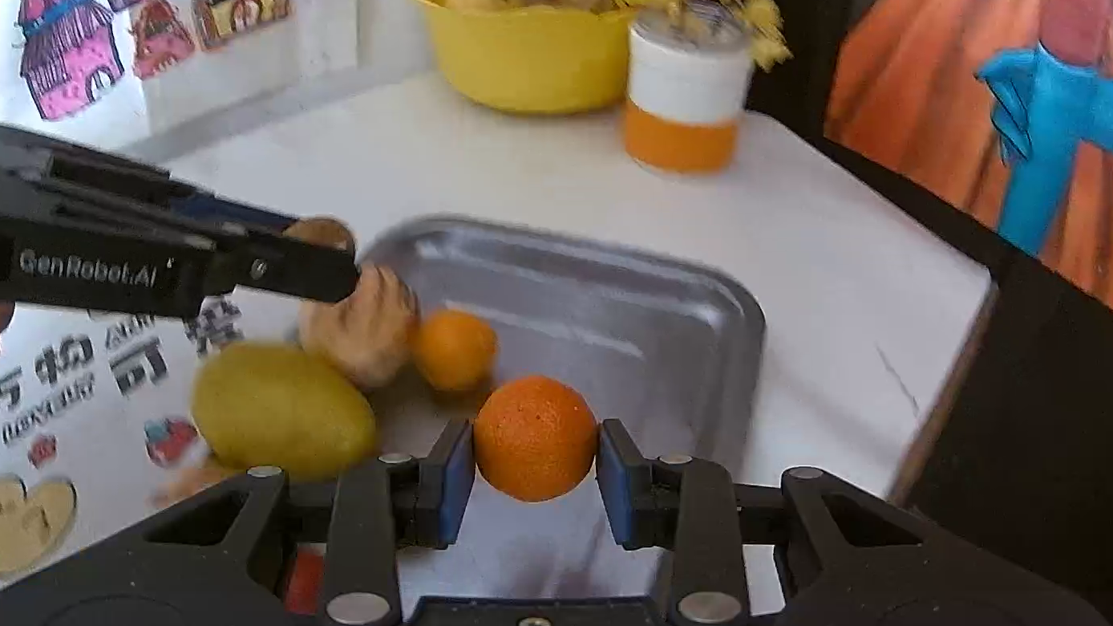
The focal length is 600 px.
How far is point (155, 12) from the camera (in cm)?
32.6
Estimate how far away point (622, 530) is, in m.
0.103
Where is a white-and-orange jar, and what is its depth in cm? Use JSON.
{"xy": [690, 79], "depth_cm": 33.9}
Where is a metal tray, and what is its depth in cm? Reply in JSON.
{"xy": [659, 340], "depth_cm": 27.2}
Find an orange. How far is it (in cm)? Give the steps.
Location: (535, 431)
Edge pixels: (507, 494), (563, 384)
Apparent span = √((563 − 507)² + (494 − 384)²) = 123 px
True span ≈ 3.0 cm
Distance = focal length × true span ÷ apparent span = 600 × 3.0 ÷ 123 = 14.6 cm
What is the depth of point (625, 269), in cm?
29.6
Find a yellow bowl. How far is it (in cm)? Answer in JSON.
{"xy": [539, 58], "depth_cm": 39.0}
